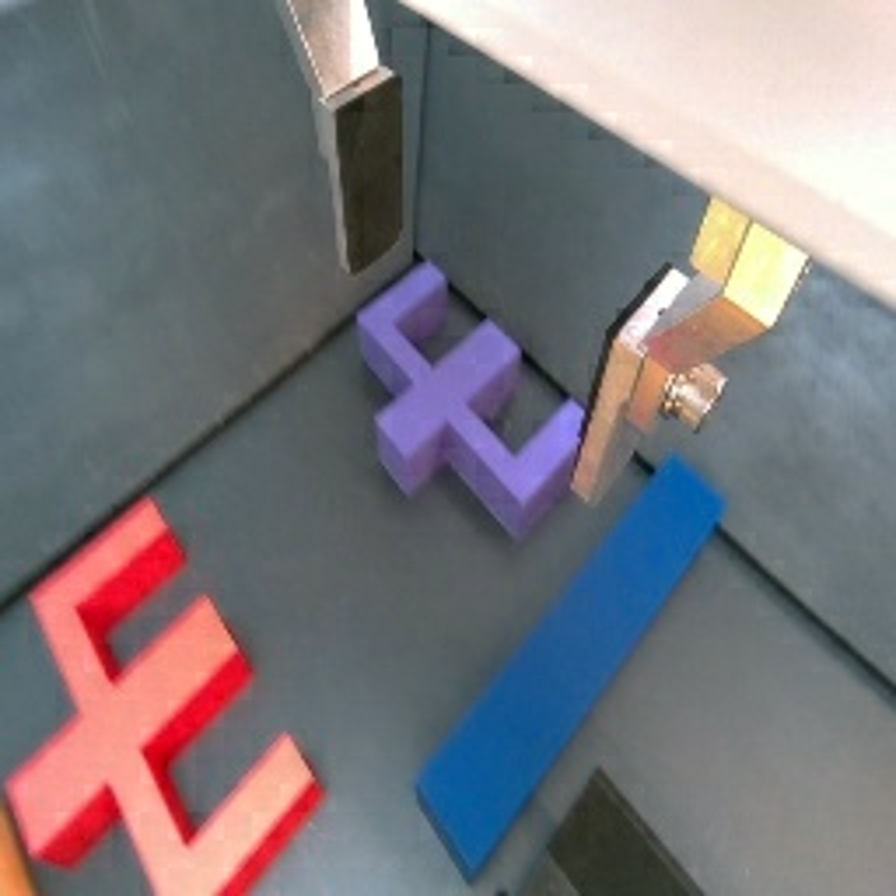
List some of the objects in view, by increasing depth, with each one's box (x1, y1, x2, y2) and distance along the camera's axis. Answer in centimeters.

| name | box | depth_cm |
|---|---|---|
| blue rectangular block | [416, 458, 724, 878] | 23.9 |
| red plastic block | [7, 500, 322, 896] | 24.6 |
| purple plastic block | [357, 262, 581, 539] | 33.8 |

